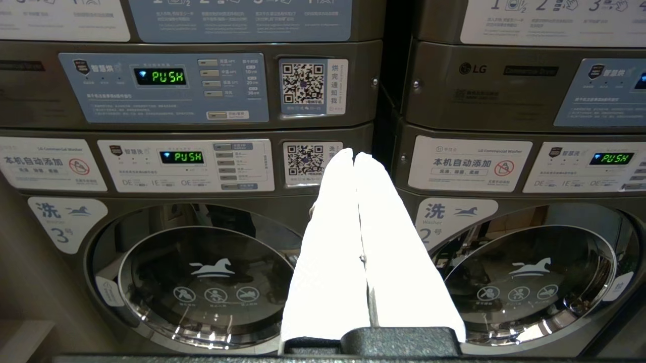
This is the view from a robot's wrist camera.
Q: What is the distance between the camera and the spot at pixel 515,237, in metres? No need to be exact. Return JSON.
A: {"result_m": 0.69}
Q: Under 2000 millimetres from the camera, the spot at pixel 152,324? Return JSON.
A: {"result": true}
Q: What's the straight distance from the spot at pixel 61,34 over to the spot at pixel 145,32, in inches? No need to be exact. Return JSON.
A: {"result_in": 4}
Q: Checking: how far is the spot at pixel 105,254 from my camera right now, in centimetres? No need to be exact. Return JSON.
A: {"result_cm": 72}
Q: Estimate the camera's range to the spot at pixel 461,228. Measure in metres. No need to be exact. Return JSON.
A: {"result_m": 0.66}
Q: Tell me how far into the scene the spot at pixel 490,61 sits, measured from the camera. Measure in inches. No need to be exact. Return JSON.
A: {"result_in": 18}
